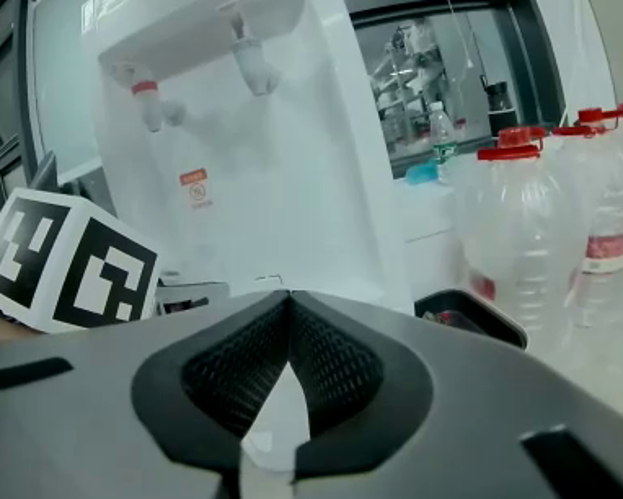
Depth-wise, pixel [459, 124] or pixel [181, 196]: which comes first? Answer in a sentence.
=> Pixel [181, 196] sits closer.
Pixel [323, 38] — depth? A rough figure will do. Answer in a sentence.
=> The camera is 159 millimeters from pixel [323, 38].
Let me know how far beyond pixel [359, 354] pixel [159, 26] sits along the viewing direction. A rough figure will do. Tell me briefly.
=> Around 75 millimeters deeper.
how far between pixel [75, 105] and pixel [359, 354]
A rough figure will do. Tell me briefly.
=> Straight line: 1556 millimeters.
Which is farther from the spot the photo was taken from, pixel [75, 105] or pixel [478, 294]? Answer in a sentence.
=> It's pixel [75, 105].
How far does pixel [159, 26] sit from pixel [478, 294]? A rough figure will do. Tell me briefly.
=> About 695 millimeters, straight-line.
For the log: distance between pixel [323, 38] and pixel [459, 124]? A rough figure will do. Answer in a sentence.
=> That's roughly 1308 millimeters.
